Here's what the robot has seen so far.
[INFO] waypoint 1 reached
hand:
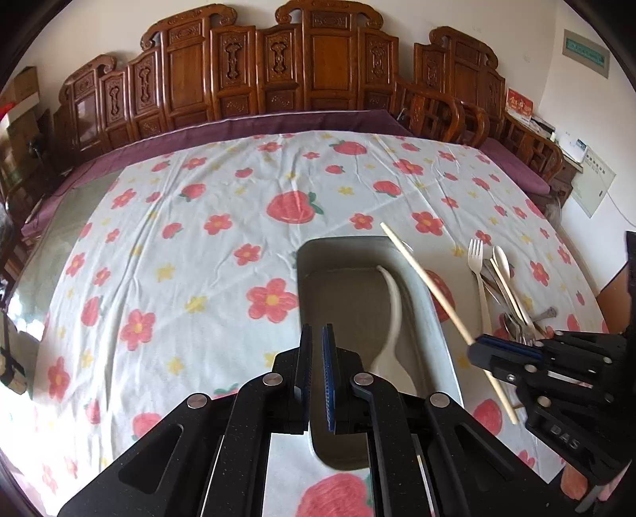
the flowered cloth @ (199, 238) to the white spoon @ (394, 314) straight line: 11 in.
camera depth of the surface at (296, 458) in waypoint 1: 7 in.
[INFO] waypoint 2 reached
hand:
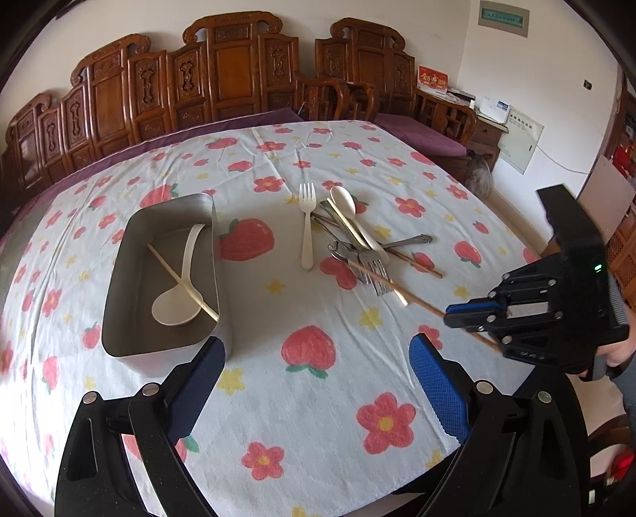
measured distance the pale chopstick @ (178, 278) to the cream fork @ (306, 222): 7 in.
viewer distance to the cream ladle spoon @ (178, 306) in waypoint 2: 8 in.
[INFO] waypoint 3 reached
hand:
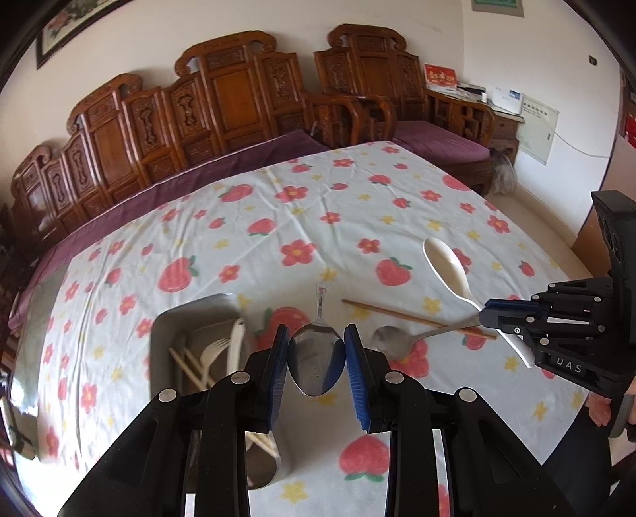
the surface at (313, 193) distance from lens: 19 in.
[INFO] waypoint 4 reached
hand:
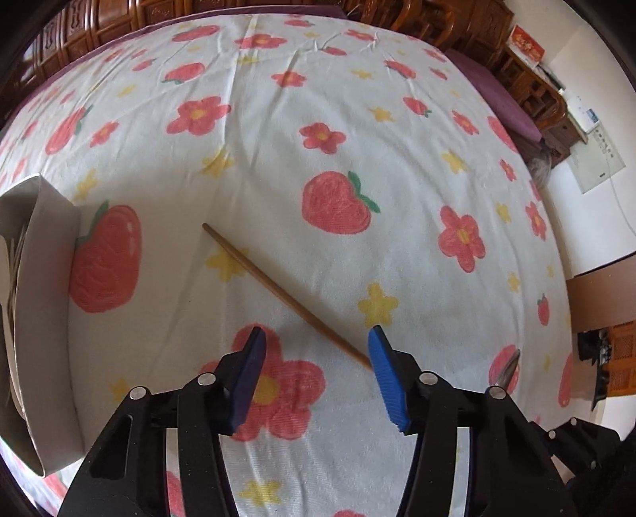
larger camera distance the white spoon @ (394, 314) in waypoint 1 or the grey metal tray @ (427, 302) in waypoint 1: The white spoon.
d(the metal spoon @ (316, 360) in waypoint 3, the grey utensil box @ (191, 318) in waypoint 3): 9 in.
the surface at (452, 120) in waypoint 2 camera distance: 41 in.
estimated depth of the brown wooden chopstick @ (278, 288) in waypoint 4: 5 in.
